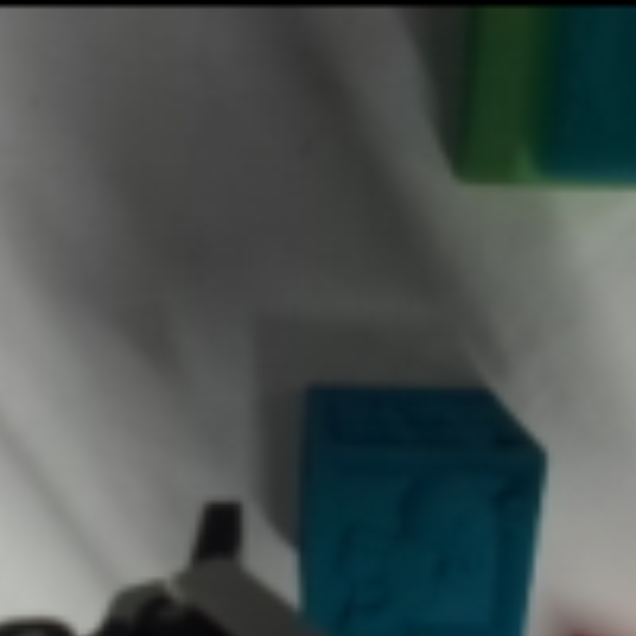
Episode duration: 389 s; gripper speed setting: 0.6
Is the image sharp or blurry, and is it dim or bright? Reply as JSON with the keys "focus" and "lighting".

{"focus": "blurry", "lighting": "dim"}

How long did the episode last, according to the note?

389 s

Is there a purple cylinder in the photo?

No, there is no purple cylinder in view.

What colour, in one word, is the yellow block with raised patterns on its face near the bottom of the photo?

Blue

please estimate depth for the point at column 283, row 422
In millimetres, please.

Roughly 225 mm.

